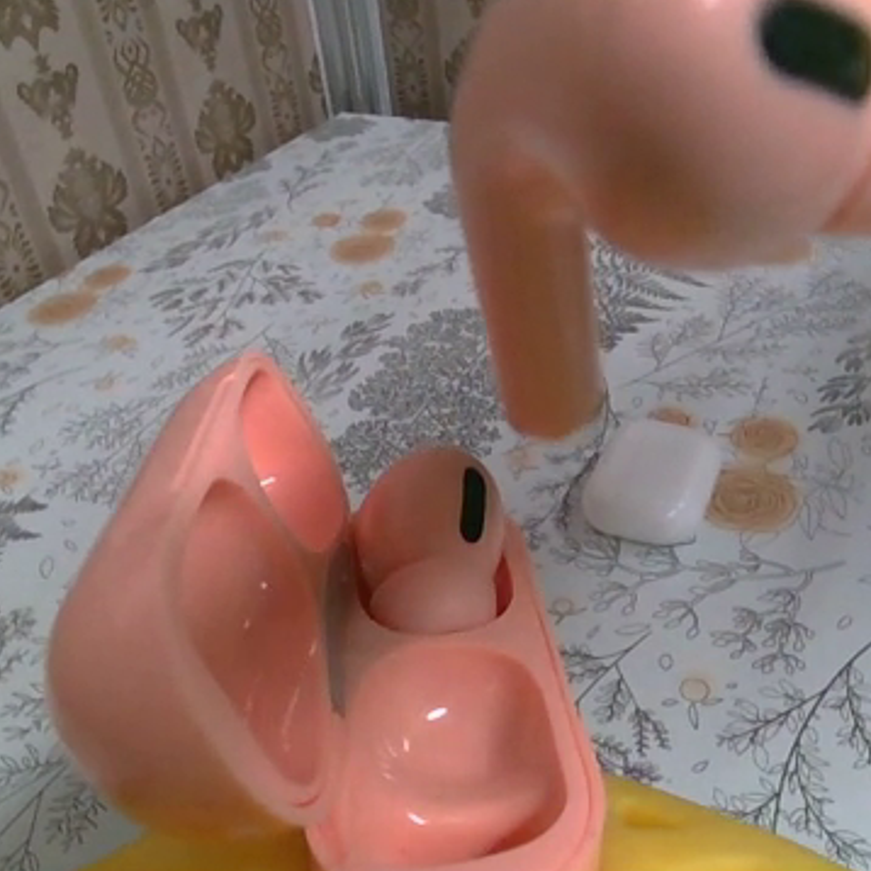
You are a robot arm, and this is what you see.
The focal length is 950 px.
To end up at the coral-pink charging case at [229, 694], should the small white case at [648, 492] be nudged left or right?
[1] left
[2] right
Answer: 1
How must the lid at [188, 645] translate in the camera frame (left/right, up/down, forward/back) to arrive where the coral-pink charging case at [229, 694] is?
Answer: right: 0.2 centimetres / down: 0.4 centimetres / forward: 0.4 centimetres
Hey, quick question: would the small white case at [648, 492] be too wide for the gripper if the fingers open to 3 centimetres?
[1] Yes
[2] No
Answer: 1
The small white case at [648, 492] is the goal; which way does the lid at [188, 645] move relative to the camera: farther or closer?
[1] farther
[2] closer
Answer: 1
